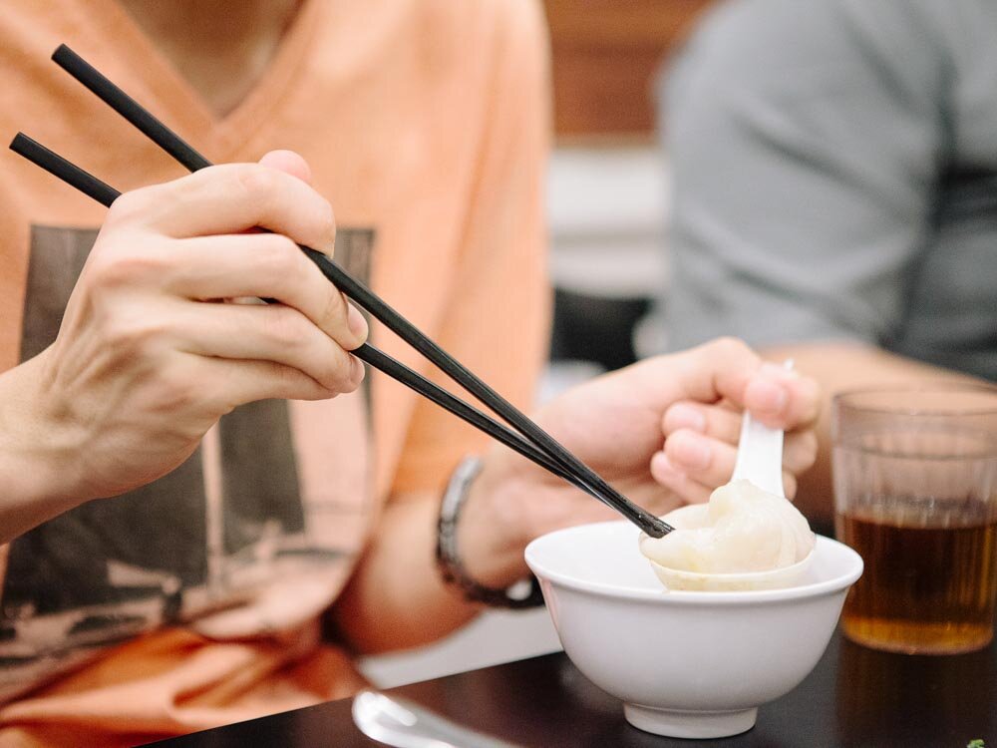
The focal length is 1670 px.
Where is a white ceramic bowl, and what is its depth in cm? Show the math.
Position in the image: (685, 629)
Opposite edges: (547, 605), (820, 653)
Apparent span = √((820 - 547)² + (653 - 605)²) = 277 px
Actual span ≈ 8.7 cm
Depth = focal length · actual span / apparent span = 1670 · 8.7 / 277 = 52.5 cm
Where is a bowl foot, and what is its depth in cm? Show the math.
Position in the image: (690, 722)
Opposite edges: (626, 719), (754, 725)
Apparent span = √((754 - 626)² + (725 - 719)²) = 128 px
Actual span ≈ 4.1 cm
Depth = focal length · actual span / apparent span = 1670 · 4.1 / 128 = 53.5 cm
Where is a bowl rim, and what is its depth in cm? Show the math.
Position in the image: (698, 594)
Opposite edges: (527, 564), (853, 582)
Apparent span = √((853 - 527)² + (582 - 564)²) = 326 px
Actual span ≈ 10.1 cm
Depth = focal length · actual span / apparent span = 1670 · 10.1 / 326 = 51.7 cm
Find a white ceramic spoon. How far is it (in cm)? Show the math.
Position in the image: (765, 478)
Opposite edges: (723, 589), (791, 362)
Apparent span = √((791 - 723)² + (589 - 362)²) = 237 px
Actual span ≈ 9.0 cm
Depth = focal length · actual span / apparent span = 1670 · 9.0 / 237 = 63.4 cm
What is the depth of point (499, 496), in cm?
73.0
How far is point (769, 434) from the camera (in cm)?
63.8
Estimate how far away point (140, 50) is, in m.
0.680
